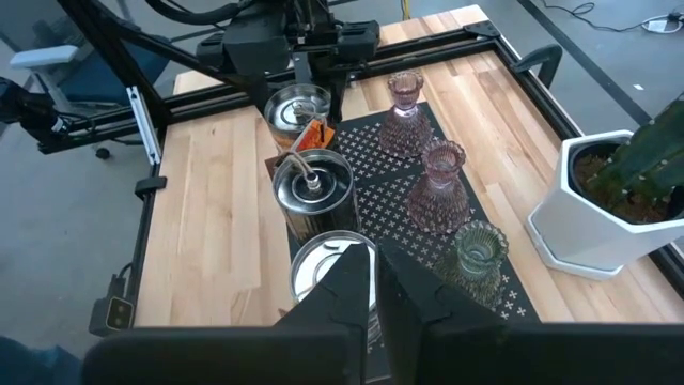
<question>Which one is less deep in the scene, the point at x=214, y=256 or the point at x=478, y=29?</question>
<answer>point at x=214, y=256</answer>
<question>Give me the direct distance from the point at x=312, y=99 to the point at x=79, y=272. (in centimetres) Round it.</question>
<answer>176</answer>
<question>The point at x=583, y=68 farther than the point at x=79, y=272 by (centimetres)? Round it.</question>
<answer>27</answer>
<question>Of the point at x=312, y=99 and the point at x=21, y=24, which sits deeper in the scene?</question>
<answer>point at x=21, y=24</answer>
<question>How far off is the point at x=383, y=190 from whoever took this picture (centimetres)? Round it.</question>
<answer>41</answer>
